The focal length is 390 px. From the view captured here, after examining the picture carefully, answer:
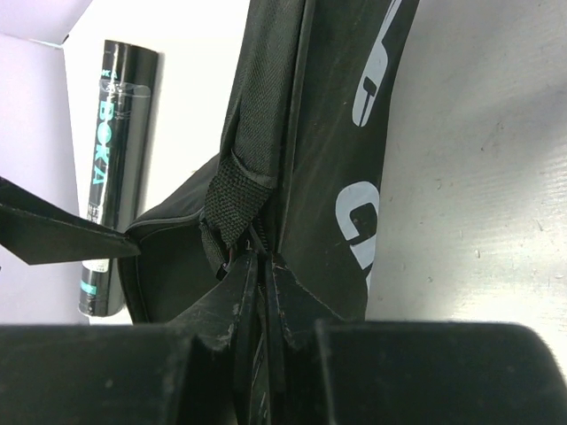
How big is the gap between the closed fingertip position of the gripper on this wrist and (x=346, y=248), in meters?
0.114

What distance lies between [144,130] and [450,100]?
1.316ft

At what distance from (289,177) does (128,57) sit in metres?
0.433

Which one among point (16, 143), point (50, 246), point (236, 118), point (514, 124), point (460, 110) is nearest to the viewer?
point (236, 118)

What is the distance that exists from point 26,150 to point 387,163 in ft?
2.297

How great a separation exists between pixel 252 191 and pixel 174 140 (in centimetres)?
38.7

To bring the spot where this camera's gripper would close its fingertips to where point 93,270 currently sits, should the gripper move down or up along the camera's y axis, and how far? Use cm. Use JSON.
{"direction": "down", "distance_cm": 6.7}

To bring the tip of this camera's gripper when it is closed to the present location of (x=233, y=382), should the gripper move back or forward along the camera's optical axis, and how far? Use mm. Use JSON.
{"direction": "back", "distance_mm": 95}

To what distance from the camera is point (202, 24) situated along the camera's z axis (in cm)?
44.5

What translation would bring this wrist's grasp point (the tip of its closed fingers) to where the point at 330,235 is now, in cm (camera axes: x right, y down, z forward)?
(3.7, -0.4, 8.3)

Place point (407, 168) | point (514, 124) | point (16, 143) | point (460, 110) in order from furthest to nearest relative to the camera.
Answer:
point (16, 143)
point (407, 168)
point (460, 110)
point (514, 124)

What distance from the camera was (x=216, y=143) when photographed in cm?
43.2

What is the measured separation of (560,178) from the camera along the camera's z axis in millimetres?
224

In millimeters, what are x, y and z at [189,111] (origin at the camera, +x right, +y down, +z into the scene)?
(-116, -124, 466)

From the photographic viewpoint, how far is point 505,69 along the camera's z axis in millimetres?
241

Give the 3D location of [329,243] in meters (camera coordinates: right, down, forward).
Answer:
(0.027, 0.019, 0.232)

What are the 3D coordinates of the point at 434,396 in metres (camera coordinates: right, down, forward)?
(0.012, 0.014, 0.030)

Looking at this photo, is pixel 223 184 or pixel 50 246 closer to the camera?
pixel 223 184

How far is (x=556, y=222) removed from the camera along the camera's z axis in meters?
0.226

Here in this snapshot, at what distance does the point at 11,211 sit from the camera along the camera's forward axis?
0.614 feet

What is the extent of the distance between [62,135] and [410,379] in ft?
2.826

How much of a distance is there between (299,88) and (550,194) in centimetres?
17.9

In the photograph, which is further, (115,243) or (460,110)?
(460,110)

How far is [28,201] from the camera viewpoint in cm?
19.5

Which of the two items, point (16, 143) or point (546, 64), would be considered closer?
point (546, 64)

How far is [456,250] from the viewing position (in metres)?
0.263

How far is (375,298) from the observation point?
11.99 inches
